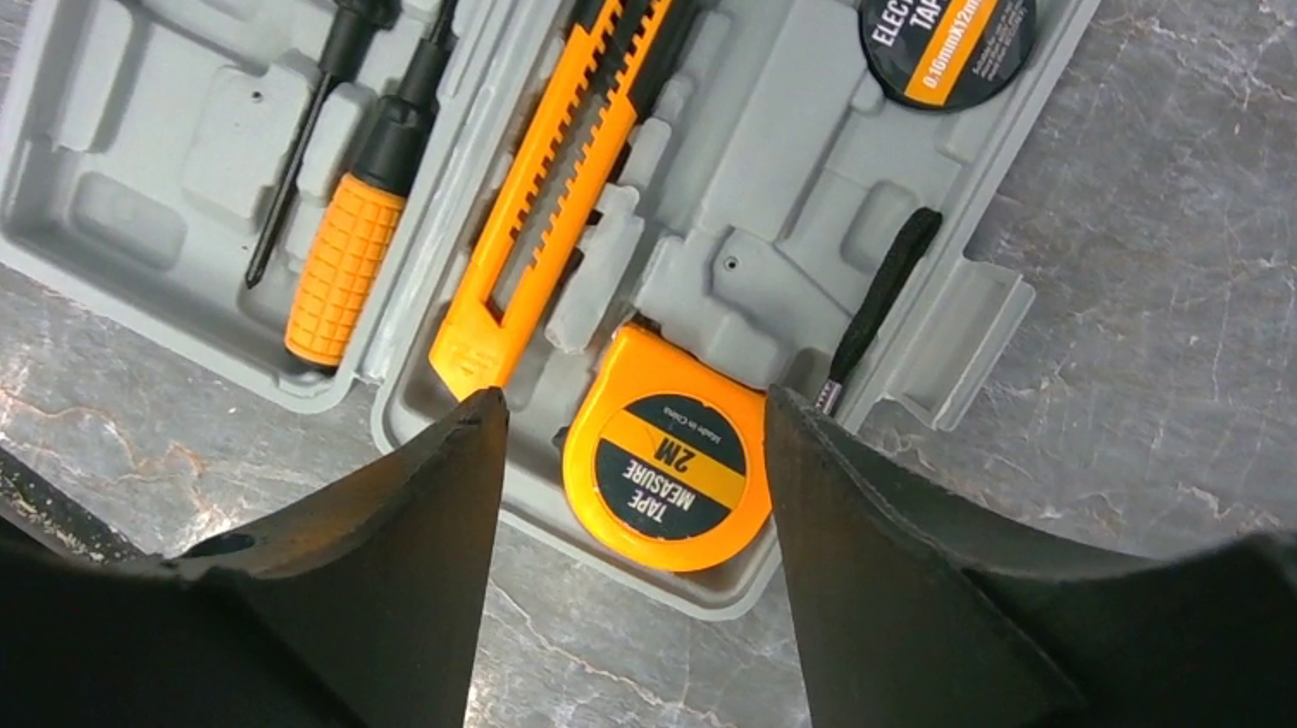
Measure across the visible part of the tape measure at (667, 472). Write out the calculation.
Actual span ≈ 5.6 cm
Opposite edges: (626, 556), (718, 373)
Span in pixels = √((718 − 626)² + (556 − 373)²) = 205 px
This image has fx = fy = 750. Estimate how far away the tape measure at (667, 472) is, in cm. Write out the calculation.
Depth = focal length × actual span / span in pixels = 750 × 5.6 / 205 = 20.5 cm
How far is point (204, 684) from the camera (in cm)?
5.3
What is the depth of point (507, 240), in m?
0.197
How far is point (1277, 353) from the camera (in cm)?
20.6
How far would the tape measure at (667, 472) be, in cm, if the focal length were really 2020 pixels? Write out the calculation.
Depth = focal length × actual span / span in pixels = 2020 × 5.6 / 205 = 55.2 cm
